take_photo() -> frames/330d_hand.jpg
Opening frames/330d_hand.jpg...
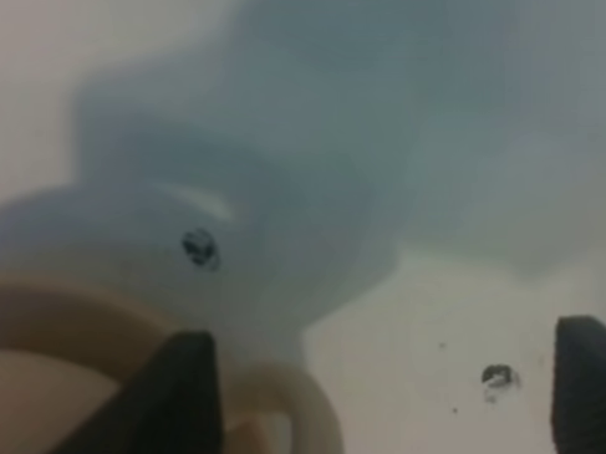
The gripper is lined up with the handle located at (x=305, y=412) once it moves 1.4 cm left and 3.6 cm down.
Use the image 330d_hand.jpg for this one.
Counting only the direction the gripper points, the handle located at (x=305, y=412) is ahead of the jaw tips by 3.0 cm.
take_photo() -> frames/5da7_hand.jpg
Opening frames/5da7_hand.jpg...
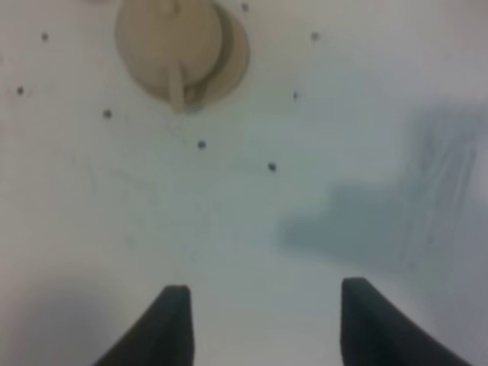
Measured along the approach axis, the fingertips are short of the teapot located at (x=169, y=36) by 27.5 cm.
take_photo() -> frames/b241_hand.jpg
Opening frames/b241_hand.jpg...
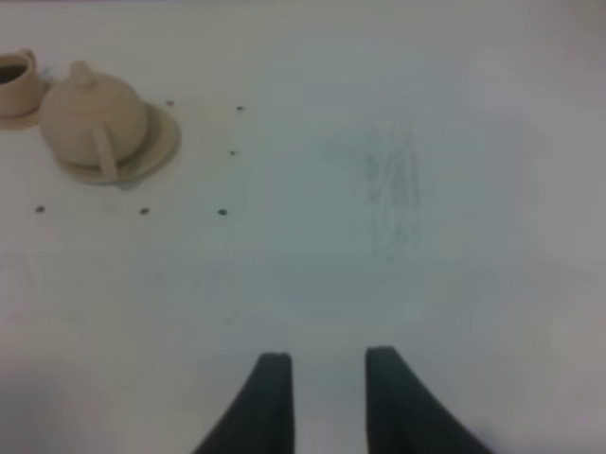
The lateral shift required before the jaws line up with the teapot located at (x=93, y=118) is 17.1 cm left.
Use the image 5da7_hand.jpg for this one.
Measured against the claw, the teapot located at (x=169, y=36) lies left.
